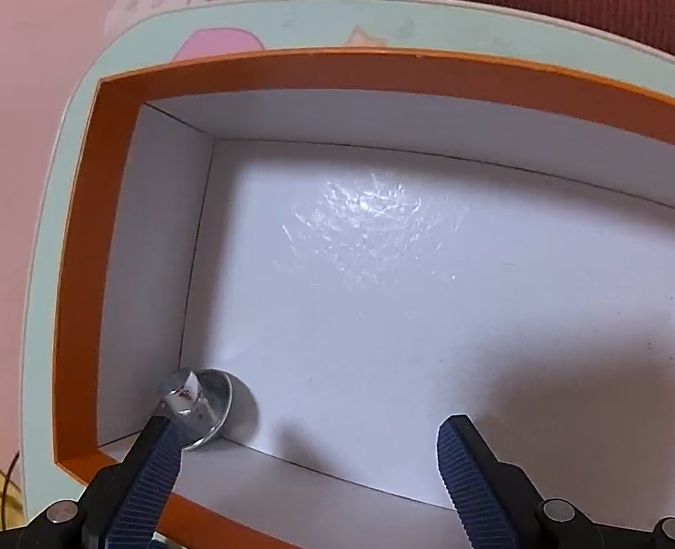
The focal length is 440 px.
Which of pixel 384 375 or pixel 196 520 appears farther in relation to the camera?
pixel 384 375

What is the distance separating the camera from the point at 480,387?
0.146 m

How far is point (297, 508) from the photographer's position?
132 mm

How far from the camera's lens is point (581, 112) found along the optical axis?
0.309 ft

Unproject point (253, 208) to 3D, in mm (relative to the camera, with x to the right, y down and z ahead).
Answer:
(-34, -27, 174)

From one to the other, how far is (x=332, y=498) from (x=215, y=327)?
85mm

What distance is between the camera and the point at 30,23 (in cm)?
47.4

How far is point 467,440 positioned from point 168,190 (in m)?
0.138

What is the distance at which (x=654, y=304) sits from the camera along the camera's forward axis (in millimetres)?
129

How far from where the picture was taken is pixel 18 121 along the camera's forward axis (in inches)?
17.53

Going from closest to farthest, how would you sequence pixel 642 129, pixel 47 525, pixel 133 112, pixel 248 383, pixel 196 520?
pixel 47 525
pixel 642 129
pixel 196 520
pixel 133 112
pixel 248 383

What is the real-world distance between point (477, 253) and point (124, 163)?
12.9 cm

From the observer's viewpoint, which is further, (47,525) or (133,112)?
(133,112)

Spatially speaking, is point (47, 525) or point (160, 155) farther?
point (160, 155)

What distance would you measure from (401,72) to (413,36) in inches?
2.88

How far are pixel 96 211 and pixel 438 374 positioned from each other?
0.435ft

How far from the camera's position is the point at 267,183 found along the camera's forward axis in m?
0.172

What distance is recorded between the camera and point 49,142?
422mm

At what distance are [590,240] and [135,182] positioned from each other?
165 millimetres

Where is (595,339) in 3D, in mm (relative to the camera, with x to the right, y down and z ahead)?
(92, 21, 135)

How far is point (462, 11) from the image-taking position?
14.9 centimetres

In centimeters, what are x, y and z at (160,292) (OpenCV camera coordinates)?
(-7.2, 0.7, 16.7)

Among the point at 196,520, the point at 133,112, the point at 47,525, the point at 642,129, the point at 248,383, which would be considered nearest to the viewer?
the point at 47,525
